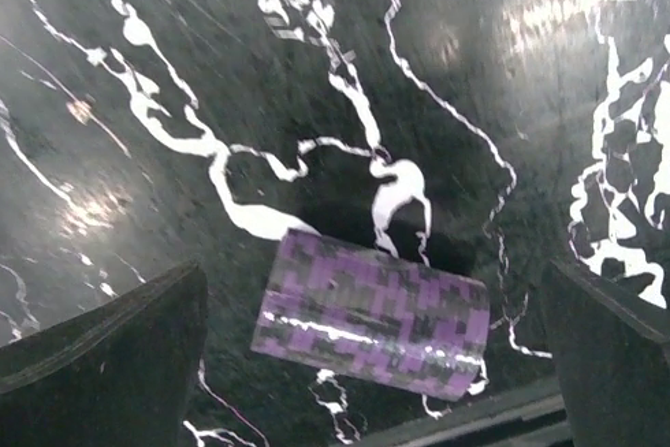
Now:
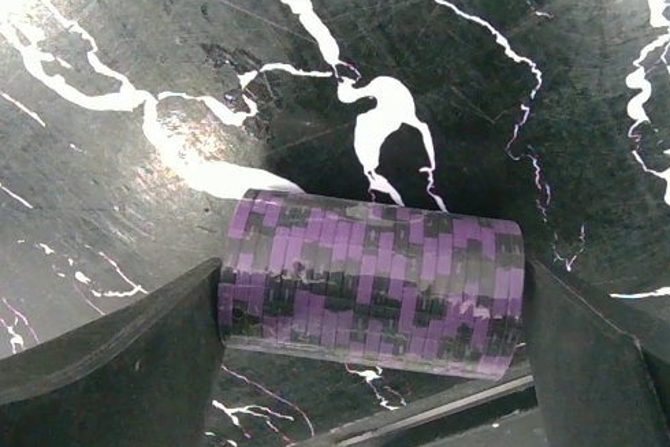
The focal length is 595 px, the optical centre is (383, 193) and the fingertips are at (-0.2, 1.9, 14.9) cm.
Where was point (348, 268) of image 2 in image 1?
[366, 293]
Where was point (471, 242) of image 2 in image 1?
[452, 287]
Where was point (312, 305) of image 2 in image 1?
[336, 317]
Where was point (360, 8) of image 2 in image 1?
[402, 111]
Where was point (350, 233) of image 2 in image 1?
[368, 267]
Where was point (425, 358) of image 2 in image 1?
[411, 371]
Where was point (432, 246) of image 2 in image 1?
[426, 287]
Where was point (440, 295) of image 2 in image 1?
[430, 322]
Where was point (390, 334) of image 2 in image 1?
[389, 347]
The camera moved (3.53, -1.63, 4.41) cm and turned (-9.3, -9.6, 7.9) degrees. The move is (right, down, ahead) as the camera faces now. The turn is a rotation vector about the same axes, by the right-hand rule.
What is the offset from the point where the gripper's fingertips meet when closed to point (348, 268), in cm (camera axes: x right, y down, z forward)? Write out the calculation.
Same point in image 1: (366, 293)
Lens distortion: small
Without the rotation = (366, 293) rotated by (9.3, 9.6, -7.9) degrees = (473, 191)
Disparity in x = 473 − 348 = 125 px
Pixels from centre = 473 − 383 = 90 px
Depth = (focal length × move right − pixels from centre × move ahead) ÷ disparity = (595 × 3.53 − 90 × 4.41) ÷ 125 = (2100.35 − 396.9) ÷ 125 = 1703.45 ÷ 125 = 13.6 cm
Right of the camera = (x − centre x) × depth ÷ focal length = (348 − 383) × 13.6 ÷ 595 = -0.8 cm
Down from the camera = (y − centre y) × depth ÷ focal length = (268 − 193) × 13.6 ÷ 595 = 1.7 cm
Offset = (right, down, depth) − fingertips = (-0.8, 1.7, 13.6) − (-0.2, 1.9, 14.9) = (-0.6, -0.2, -1.3) cm
Would closing now pinch that exact spot? maybe
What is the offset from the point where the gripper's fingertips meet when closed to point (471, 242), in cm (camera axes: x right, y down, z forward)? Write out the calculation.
Same point in image 1: (452, 287)
Lens distortion: small
Without the rotation = (452, 287) rotated by (9.3, 9.6, -7.9) degrees = (561, 174)
Disparity in x = 561 − 471 = 90 px
Pixels from centre = 561 − 383 = 178 px
Depth = (focal length × move right − pixels from centre × move ahead) ÷ disparity = (595 × 3.53 − 178 × 4.41) ÷ 90 = (2100.35 − 784.98) ÷ 90 = 1315.37 ÷ 90 = 14.6 cm
Right of the camera = (x − centre x) × depth ÷ focal length = (471 − 383) × 14.6 ÷ 595 = 2.2 cm
Down from the camera = (y − centre y) × depth ÷ focal length = (242 − 193) × 14.6 ÷ 595 = 1.2 cm
Offset = (right, down, depth) − fingertips = (2.2, 1.2, 14.6) − (-0.2, 1.9, 14.9) = (2.4, -0.7, -0.3) cm
Would closing now pinch that exact spot? maybe
